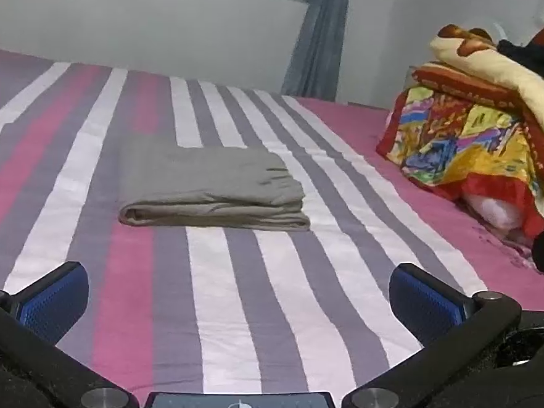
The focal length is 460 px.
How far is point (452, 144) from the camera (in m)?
1.021
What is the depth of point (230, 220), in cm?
65.9
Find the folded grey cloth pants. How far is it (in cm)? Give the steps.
Location: (211, 187)
Endpoints: (120, 180), (301, 184)
Apparent size = √((301 − 120)² + (184 − 180)²) = 181 px
Real size ≈ 29.4 cm
Depth = focal length × real size ÷ apparent size = 460 × 29.4 ÷ 181 = 74.7 cm
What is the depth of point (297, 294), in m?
0.535
